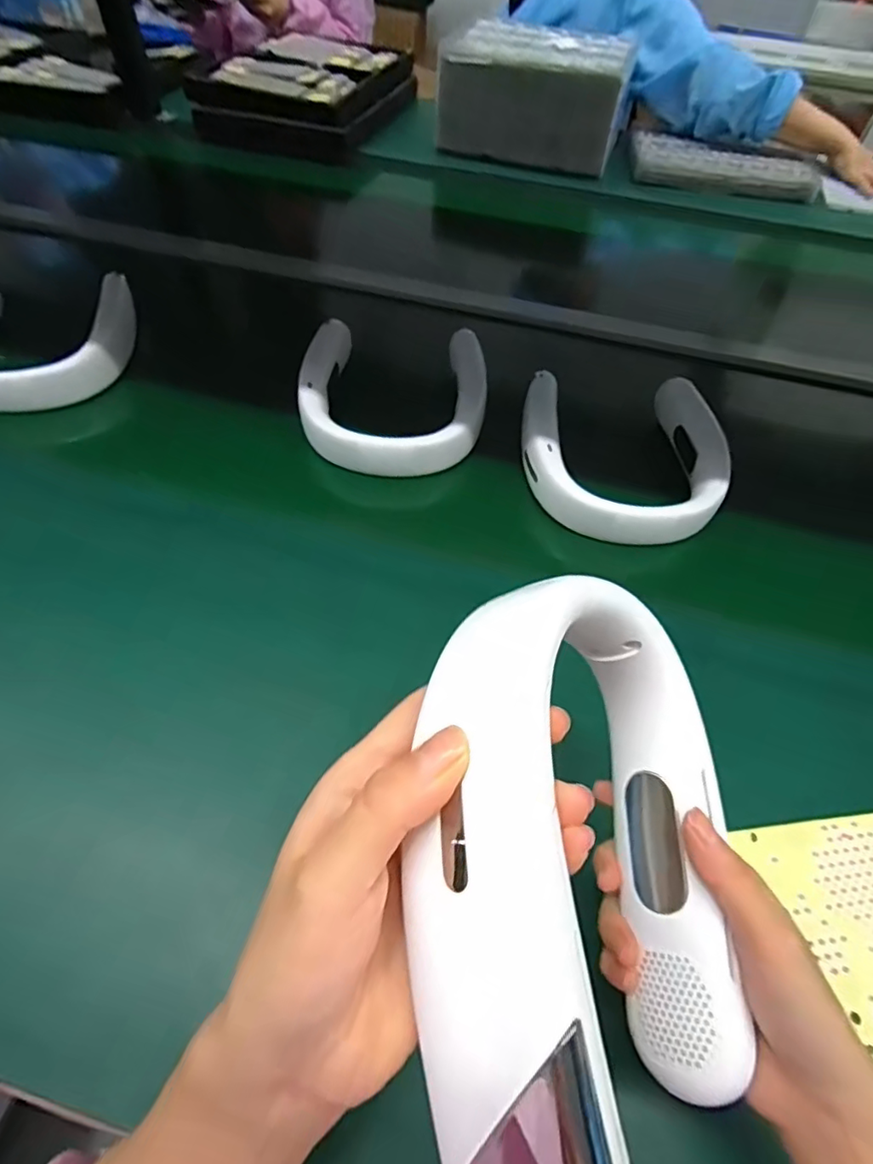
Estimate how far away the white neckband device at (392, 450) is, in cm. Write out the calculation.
Endpoints: (297, 398), (486, 398)
Physical size ≈ 19.2 cm
Apparent size = 486 - 297 = 189 px
Focal length ≈ 570 px
Depth = focal length * physical size / apparent size = 570 * 19.2 / 189 = 57.9 cm
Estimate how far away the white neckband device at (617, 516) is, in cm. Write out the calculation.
Endpoints: (521, 457), (730, 457)
Physical size ≈ 20.0 cm
Apparent size = 730 - 521 = 209 px
Depth = focal length * physical size / apparent size = 570 * 20.0 / 209 = 54.5 cm
